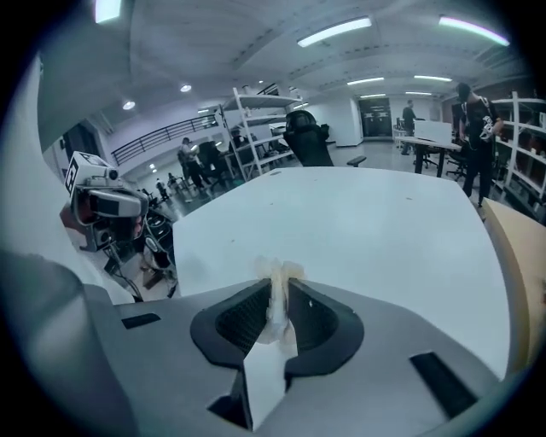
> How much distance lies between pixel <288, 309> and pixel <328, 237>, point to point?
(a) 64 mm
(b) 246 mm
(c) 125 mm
(c) 125 mm
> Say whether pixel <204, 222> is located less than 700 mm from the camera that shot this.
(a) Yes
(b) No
(a) Yes
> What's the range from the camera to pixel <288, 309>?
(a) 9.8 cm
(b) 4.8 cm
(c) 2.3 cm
(a) 9.8 cm
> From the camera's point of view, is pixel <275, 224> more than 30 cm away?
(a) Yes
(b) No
(b) No
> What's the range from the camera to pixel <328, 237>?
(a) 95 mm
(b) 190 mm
(b) 190 mm
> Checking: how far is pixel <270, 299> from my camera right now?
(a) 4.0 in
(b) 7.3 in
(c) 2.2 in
(a) 4.0 in
